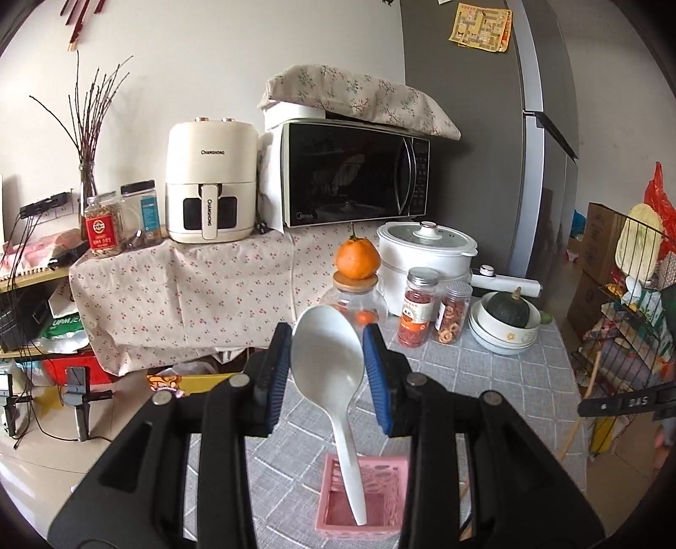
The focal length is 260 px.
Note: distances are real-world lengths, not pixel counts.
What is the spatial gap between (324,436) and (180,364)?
16.29 inches

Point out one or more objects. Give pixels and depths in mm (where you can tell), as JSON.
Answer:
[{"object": "pink basket", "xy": [380, 515]}, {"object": "microwave", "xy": [355, 178], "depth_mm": 618}]

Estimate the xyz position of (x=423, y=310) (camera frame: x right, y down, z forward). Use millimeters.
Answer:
(171, 78, 430)

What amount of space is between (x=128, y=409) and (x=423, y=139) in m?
1.16

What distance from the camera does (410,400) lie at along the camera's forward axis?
2.76 inches

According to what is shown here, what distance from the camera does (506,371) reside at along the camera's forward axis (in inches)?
14.55

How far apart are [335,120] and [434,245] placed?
35.6 centimetres

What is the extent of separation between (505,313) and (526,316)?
0.166 feet

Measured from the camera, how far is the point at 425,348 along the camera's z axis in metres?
0.46

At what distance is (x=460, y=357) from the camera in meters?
0.42

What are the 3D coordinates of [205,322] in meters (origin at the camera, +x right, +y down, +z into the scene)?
(-0.293, 0.138, 0.571)

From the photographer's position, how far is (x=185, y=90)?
1.932 feet

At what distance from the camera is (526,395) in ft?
1.01

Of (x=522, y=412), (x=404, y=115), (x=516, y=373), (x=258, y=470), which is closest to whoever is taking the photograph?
(x=258, y=470)

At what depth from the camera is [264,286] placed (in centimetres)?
64.1

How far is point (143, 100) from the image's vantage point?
1.745 ft

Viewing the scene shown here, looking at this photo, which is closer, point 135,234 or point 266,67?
point 135,234

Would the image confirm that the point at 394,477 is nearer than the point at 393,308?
Yes
